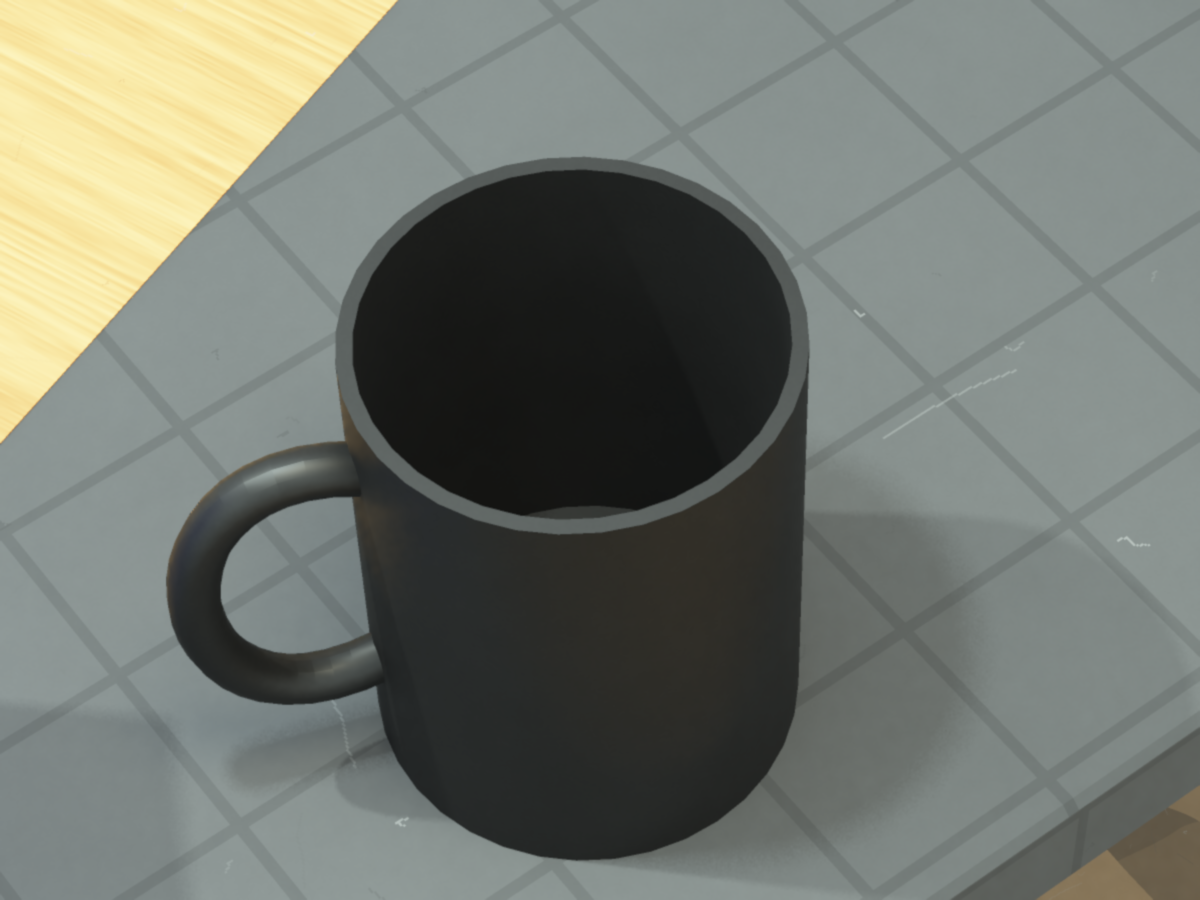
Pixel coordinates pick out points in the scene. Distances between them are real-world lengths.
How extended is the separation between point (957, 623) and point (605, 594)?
0.411 ft

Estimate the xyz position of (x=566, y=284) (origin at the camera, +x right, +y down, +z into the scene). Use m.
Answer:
(-0.006, -0.031, 0.742)

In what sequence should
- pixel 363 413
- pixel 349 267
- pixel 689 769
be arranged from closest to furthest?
pixel 363 413
pixel 689 769
pixel 349 267

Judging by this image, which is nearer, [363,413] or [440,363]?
[363,413]

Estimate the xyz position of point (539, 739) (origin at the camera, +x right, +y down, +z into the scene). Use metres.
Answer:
(-0.011, 0.053, 0.723)

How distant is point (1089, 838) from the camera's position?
2.551ft

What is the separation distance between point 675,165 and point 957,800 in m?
0.169

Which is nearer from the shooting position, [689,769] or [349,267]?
[689,769]

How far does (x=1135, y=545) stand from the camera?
0.797 meters

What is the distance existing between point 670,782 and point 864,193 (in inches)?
6.61

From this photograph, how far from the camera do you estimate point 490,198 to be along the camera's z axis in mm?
717

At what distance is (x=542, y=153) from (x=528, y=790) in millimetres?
177

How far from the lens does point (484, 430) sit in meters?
0.771

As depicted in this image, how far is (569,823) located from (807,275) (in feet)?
0.494

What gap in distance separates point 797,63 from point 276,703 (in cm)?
21.2

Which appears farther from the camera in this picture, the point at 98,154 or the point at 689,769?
the point at 98,154

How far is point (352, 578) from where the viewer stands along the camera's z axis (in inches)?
31.38

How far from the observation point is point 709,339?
742 mm

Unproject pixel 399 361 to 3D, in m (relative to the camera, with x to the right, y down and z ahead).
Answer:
(-0.037, -0.016, 0.731)

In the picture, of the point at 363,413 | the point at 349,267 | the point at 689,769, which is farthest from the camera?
the point at 349,267

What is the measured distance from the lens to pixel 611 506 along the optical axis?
80.1 cm

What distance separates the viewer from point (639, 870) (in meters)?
0.756

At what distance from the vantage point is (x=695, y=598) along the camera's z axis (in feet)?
2.280
